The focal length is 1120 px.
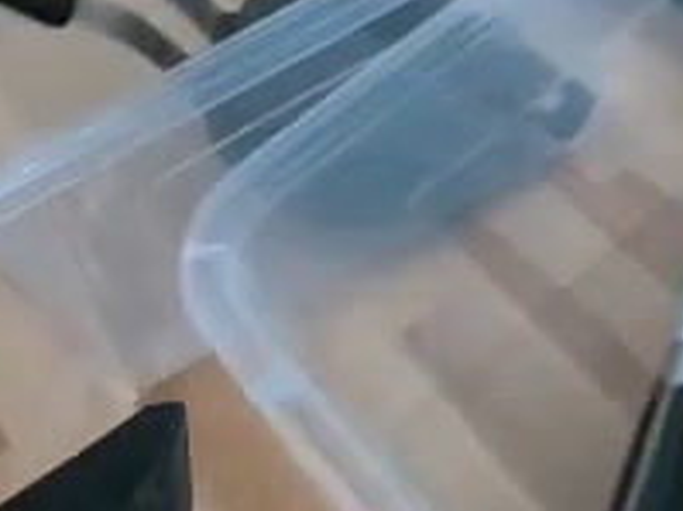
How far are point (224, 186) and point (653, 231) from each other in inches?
8.05

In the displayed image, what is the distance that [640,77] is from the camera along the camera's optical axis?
45.3cm

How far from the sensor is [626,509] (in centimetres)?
34.1

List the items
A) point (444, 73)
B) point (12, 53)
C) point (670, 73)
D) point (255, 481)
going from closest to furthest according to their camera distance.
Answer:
point (444, 73) → point (255, 481) → point (670, 73) → point (12, 53)

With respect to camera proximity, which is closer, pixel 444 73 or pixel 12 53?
pixel 444 73

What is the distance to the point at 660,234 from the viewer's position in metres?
0.417

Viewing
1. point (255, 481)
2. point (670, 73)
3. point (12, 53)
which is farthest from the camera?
point (12, 53)

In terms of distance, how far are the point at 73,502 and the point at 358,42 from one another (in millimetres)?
226

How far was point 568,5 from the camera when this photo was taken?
1.038 ft

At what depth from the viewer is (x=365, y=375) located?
411mm

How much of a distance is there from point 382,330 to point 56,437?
5.11 inches

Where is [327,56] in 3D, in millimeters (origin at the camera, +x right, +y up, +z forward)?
(-4, 53, 293)

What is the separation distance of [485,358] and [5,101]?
25.4 cm

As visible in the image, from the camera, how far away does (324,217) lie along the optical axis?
301mm

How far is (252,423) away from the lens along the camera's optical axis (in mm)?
409

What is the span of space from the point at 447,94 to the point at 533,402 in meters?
0.139

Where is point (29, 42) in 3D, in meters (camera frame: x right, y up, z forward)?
(-0.147, 0.100, 0.522)

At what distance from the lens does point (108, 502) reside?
8.1 cm

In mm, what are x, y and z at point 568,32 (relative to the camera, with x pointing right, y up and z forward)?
(67, 66, 329)

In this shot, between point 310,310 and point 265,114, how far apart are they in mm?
139

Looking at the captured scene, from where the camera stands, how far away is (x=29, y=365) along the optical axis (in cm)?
43.8
